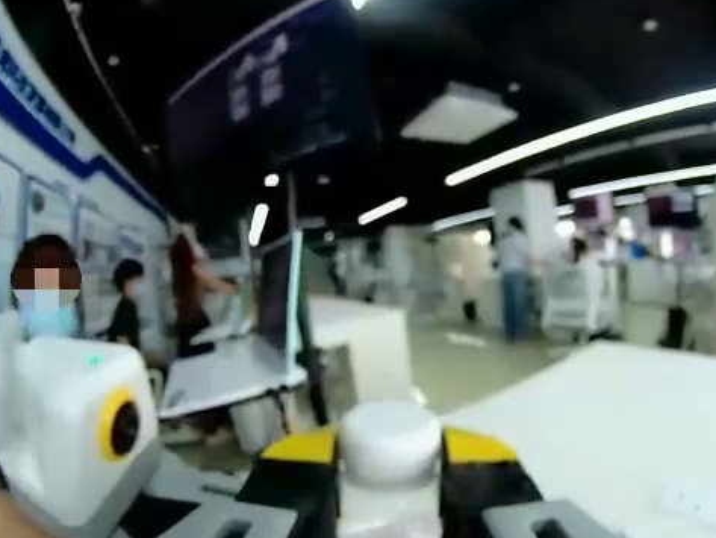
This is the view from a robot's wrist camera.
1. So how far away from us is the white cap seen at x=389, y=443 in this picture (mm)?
85 millimetres
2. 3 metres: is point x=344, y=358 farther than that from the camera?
nope
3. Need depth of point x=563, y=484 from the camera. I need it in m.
0.294 metres
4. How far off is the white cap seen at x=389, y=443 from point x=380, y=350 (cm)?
195.2 centimetres
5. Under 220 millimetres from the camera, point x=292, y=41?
nope
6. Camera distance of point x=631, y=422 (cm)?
36.1 centimetres
